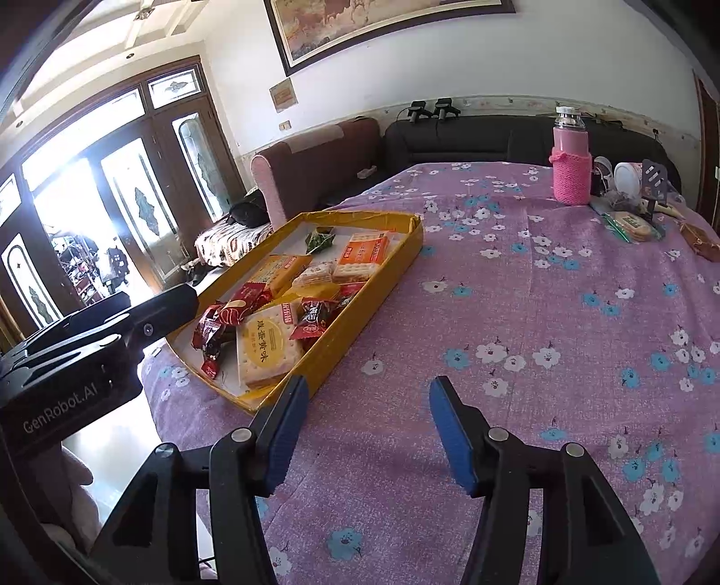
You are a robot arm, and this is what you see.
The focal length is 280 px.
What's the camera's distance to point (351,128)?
About 152.8 centimetres.
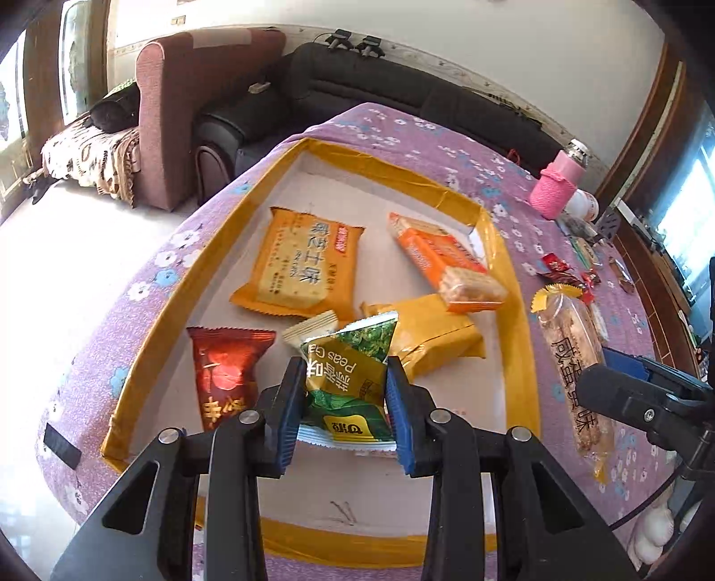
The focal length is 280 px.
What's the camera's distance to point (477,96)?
About 111.9 centimetres.
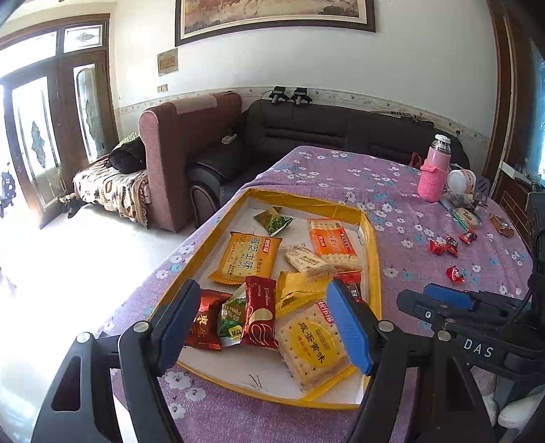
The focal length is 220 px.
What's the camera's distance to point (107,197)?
About 154.2 centimetres.
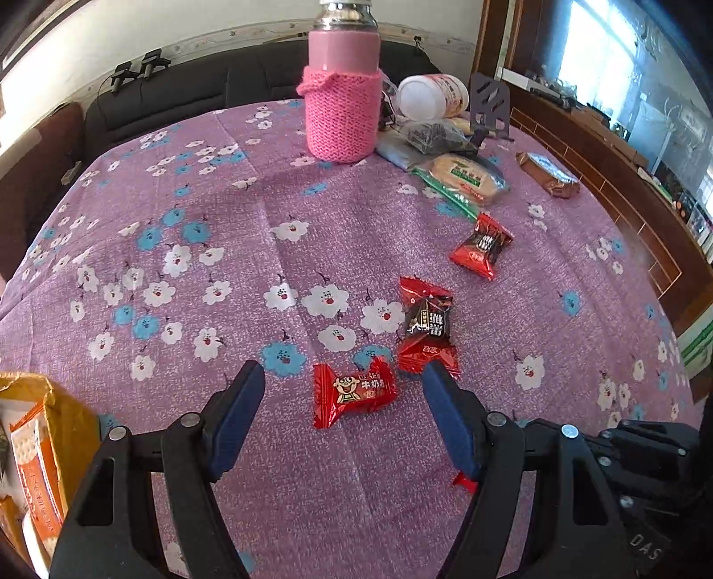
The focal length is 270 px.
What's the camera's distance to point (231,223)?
About 19.8 centimetres.
